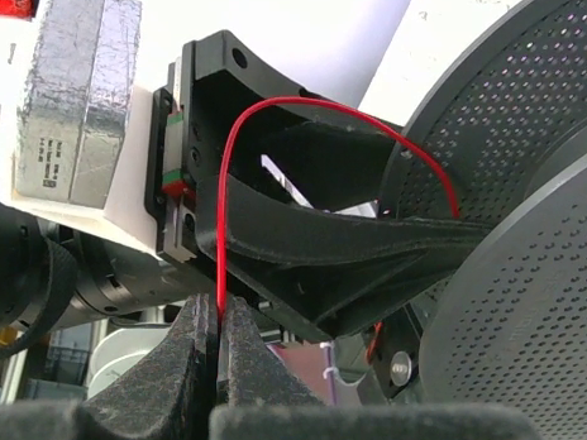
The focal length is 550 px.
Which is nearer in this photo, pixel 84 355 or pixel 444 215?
pixel 444 215

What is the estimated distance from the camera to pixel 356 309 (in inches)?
8.68

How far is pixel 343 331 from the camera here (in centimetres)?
22.1

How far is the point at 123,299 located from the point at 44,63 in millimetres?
116

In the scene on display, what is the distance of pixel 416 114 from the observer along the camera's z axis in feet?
0.64

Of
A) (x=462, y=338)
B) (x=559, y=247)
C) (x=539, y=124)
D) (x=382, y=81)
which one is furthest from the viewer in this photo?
(x=382, y=81)

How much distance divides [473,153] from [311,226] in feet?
0.23

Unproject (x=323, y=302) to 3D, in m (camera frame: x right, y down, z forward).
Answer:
(0.011, 0.031, 0.205)

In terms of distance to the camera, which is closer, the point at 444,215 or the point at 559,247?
the point at 559,247

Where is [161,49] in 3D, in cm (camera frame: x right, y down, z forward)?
(-16.2, -20.7, 66.3)

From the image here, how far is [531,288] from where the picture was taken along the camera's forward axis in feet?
0.53

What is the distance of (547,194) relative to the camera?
0.451ft

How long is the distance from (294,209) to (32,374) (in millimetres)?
2405

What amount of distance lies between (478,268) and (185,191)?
8.6 cm

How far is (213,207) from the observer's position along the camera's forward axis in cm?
15.2

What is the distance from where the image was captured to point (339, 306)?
205 mm

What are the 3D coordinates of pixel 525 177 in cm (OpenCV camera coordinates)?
(8.7, -1.6, 21.6)

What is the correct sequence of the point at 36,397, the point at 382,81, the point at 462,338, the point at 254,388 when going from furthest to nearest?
1. the point at 36,397
2. the point at 382,81
3. the point at 462,338
4. the point at 254,388

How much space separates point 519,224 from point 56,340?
2.54 metres

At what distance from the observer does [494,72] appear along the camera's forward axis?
184 millimetres

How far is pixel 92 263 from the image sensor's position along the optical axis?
0.20m

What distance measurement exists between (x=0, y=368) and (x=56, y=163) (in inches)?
98.30

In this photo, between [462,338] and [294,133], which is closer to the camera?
[462,338]
